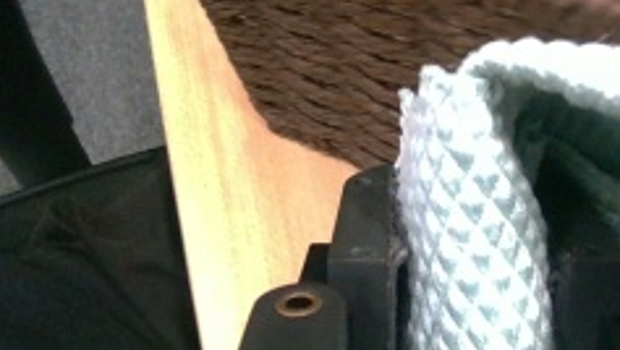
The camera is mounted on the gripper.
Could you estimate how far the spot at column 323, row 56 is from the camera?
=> 6.7 inches
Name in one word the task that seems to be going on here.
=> Tidying
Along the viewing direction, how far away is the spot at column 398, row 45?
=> 5.7 inches
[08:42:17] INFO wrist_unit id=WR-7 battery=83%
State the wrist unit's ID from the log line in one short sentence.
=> The wrist unit's ID is WR-7.
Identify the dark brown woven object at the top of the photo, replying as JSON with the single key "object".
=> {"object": "woven basket"}
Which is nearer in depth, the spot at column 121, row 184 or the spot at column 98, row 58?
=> The spot at column 121, row 184
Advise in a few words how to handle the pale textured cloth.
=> Pinch a fold firmly, lift gently.
